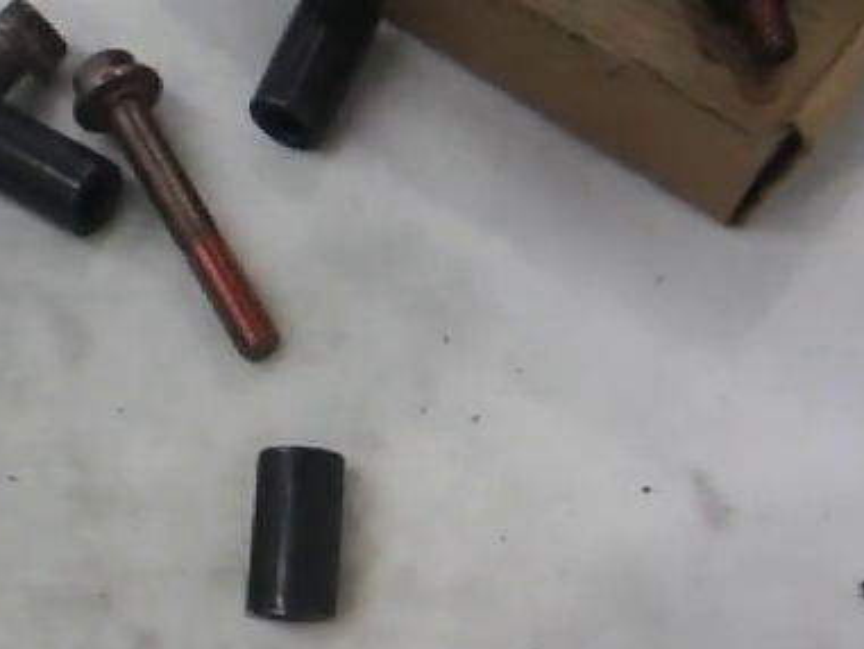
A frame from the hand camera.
The true length of the black sleeve at pixel (291, 529), not its pixel size, is 3 cm.
The camera is separated from the black sleeve at pixel (291, 529) by 20 cm.
